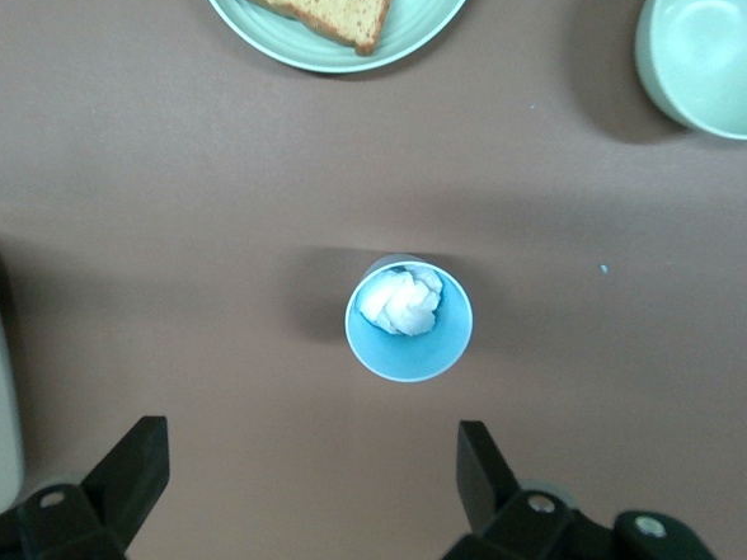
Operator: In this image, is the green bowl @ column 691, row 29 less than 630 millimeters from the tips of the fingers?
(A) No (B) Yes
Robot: B
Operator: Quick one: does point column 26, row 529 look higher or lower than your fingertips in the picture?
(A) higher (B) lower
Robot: B
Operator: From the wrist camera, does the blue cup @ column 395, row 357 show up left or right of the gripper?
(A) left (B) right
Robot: B
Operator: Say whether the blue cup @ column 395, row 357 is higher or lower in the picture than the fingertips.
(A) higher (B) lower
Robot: A
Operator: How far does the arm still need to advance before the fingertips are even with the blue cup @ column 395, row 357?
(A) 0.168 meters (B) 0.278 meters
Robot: A
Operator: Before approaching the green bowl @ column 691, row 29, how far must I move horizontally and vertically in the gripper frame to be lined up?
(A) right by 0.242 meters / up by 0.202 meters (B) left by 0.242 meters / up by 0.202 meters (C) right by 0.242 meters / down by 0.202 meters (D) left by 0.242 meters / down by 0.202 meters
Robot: A
